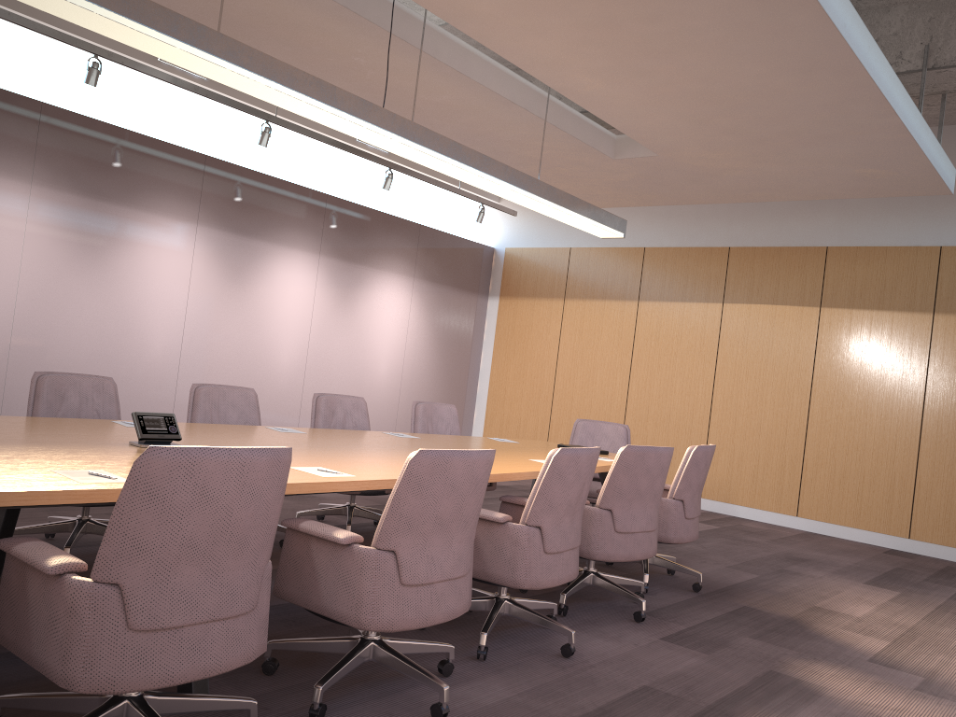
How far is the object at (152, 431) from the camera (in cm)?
354.3
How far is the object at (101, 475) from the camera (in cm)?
263.2
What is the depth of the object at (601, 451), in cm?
618.0
